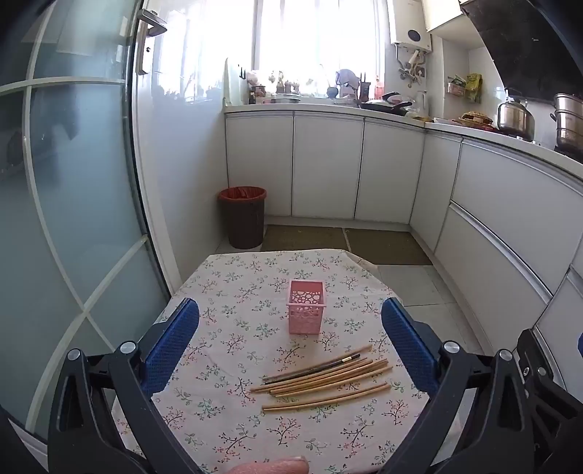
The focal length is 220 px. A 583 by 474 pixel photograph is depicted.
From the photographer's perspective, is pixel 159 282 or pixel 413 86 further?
pixel 413 86

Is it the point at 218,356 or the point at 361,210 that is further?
the point at 361,210

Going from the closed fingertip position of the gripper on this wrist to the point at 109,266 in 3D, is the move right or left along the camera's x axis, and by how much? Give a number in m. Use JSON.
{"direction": "left", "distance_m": 0.360}

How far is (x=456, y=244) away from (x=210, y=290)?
1.049 meters

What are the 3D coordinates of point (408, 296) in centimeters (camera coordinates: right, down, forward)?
(54.1, 26.9, 91.4)

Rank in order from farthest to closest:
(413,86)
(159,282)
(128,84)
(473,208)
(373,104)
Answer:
1. (413,86)
2. (373,104)
3. (473,208)
4. (159,282)
5. (128,84)

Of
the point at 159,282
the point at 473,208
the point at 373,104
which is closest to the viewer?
the point at 159,282

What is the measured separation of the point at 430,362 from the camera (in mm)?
63

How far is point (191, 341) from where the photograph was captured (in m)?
0.426

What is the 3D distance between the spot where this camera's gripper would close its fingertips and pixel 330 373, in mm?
337

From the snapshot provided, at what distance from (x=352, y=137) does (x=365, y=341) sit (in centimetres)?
109.4

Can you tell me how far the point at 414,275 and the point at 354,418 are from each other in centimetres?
94.3

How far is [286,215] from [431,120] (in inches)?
50.11

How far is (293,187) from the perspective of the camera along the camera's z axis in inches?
52.85

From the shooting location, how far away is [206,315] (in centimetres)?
49.9

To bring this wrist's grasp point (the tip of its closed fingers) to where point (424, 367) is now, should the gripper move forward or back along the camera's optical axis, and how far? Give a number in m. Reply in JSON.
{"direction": "back", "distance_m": 0.065}

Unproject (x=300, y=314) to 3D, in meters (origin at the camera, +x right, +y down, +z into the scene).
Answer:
(0.019, 0.153, 0.434)

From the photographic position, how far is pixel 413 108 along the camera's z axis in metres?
1.272

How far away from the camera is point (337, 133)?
45.58 inches

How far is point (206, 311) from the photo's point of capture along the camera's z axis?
51.0cm

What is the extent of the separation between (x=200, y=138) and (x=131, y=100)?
2.030 ft

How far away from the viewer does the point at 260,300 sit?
1.829 ft

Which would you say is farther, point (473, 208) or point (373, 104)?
point (373, 104)

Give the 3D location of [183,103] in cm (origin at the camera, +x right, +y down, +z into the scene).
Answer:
(-42.3, -52.6, 68.7)

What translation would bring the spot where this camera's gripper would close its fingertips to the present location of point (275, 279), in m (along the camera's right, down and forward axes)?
(-0.045, 0.081, 0.496)

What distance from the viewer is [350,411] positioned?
300 mm

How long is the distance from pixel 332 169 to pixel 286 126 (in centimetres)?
36.5
